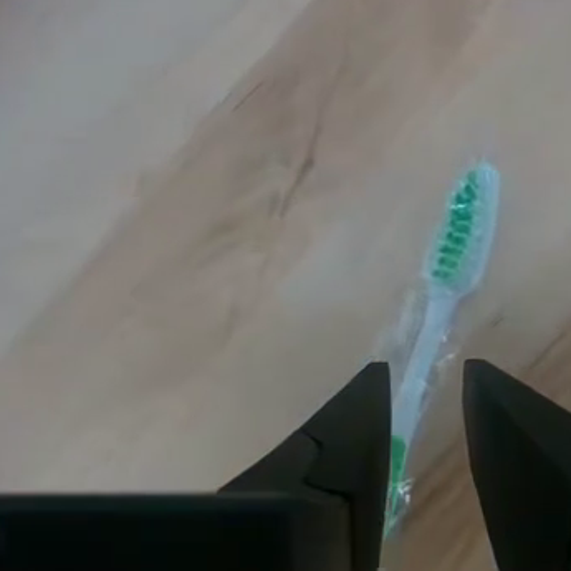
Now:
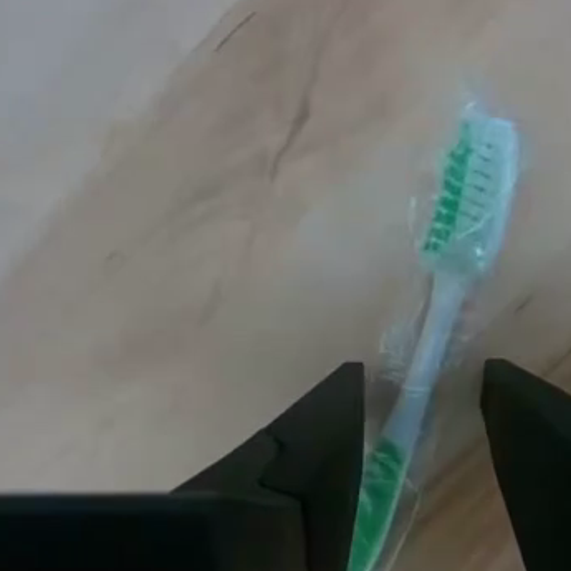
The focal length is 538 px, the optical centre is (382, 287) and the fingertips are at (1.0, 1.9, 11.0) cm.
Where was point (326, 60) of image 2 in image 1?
[330, 117]
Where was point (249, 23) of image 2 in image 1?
[261, 88]
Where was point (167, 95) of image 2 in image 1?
[189, 146]
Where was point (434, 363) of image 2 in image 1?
[425, 370]
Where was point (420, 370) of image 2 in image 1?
[413, 376]
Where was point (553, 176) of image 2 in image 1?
[530, 210]
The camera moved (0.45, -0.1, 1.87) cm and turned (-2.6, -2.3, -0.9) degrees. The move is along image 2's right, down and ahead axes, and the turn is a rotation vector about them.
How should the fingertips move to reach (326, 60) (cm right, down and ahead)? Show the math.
In image 1: (330, 117)
Lens distortion: small
Corrected for the turn = (330, 117) rotated by (2.6, 2.3, 0.9) degrees = (354, 90)
Shift in y = 90 - 60 = 30 px
Pixels from centre = 90 - 287 = -197 px
Depth = (focal length * move down - pixels from centre * move ahead) / shift = (538 * (-0.1) - (-197) * 1.87) / 30 = (-53.8 - (-368.39)) / 30 = 314.59 / 30 = 10.5 cm
Right of the camera = (x - centre x) * depth / focal length = (326 - 382) * 10.5 / 538 = -1.1 cm
Down from the camera = (y - centre y) * depth / focal length = (60 - 287) * 10.5 / 538 = -4.4 cm
From the fingertips = (right, down, depth) - fingertips = (-1.1, -4.4, 10.5) - (1.0, 1.9, 11.0) = (-2.1, -6.3, -0.5) cm
Would the fingertips close on that exact spot? no
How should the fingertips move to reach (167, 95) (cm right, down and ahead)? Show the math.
In image 1: (189, 146)
Lens distortion: small
Corrected for the turn = (189, 146) rotated by (2.6, 2.3, 0.9) degrees = (213, 119)
Shift in x = 213 - 167 = 46 px
Pixels from centre = 213 - 382 = -169 px
Depth = (focal length * move right - pixels from centre * move ahead) / shift = (538 * 0.45 - (-169) * 1.87) / 46 = (242.1 - (-316.03)) / 46 = 558.13 / 46 = 12.1 cm
Right of the camera = (x - centre x) * depth / focal length = (167 - 382) * 12.1 / 538 = -4.8 cm
Down from the camera = (y - centre y) * depth / focal length = (95 - 287) * 12.1 / 538 = -4.3 cm
From the fingertips = (right, down, depth) - fingertips = (-4.8, -4.3, 12.1) - (1.0, 1.9, 11.0) = (-5.8, -6.2, 1.1) cm
Would the fingertips close on that exact spot? no
